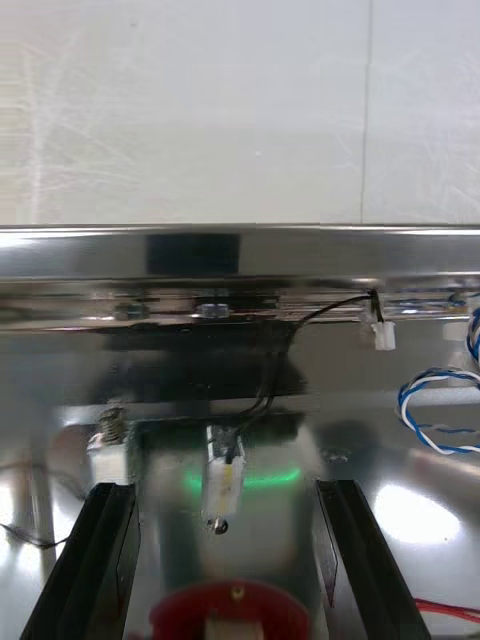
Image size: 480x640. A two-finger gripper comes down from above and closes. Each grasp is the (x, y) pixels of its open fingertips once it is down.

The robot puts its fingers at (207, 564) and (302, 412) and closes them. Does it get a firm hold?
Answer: No

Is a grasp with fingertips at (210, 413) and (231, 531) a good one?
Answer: Yes

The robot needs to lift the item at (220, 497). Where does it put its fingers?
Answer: [[167, 471], [272, 479]]

